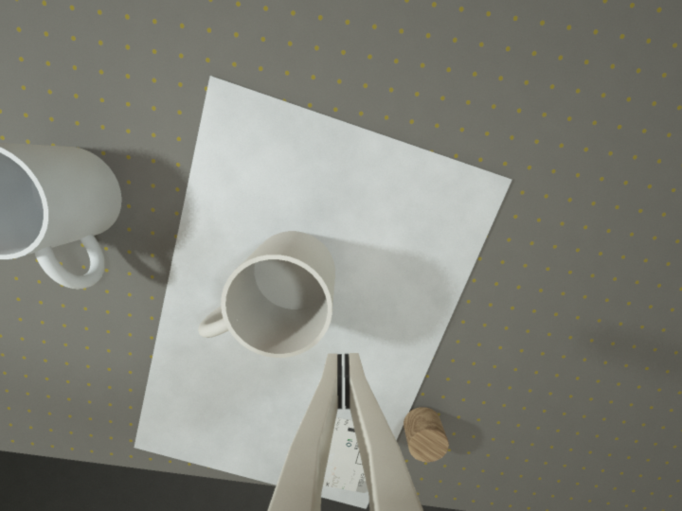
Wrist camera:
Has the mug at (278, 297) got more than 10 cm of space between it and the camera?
yes

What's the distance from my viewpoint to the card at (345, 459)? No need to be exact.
approximately 36 cm

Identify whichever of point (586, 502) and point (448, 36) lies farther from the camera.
point (586, 502)

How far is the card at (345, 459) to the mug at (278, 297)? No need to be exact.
approximately 19 cm

